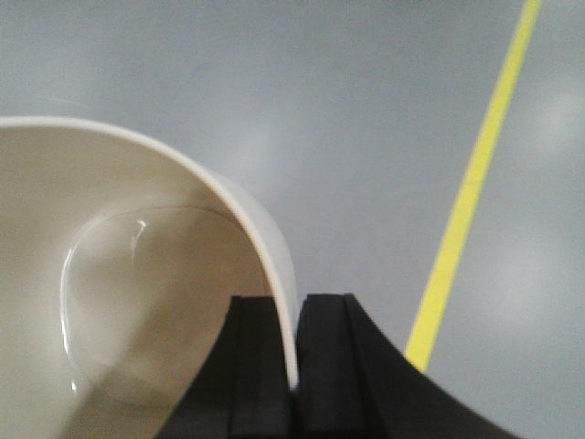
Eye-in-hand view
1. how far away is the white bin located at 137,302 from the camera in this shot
In camera coordinates, the white bin located at 137,302 has a depth of 18.0 centimeters.
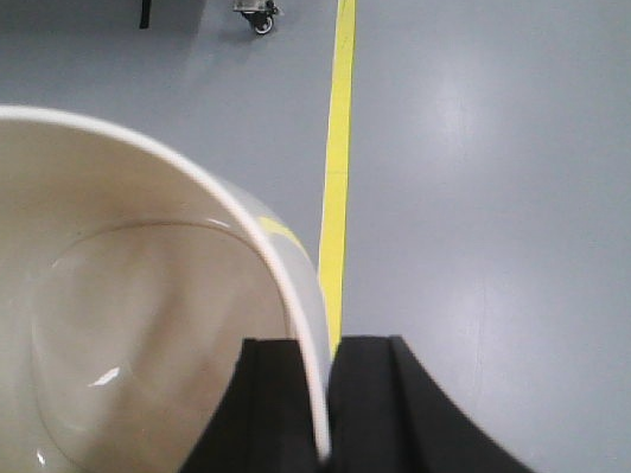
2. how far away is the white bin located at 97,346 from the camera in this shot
In camera coordinates, the white bin located at 97,346 has a depth of 20.6 centimeters.
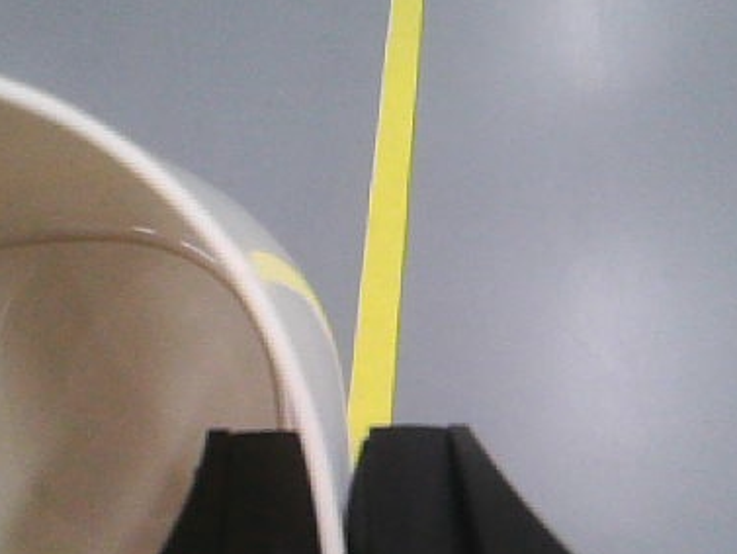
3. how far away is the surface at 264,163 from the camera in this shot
In camera coordinates, the surface at 264,163 has a depth of 136.4 centimeters.
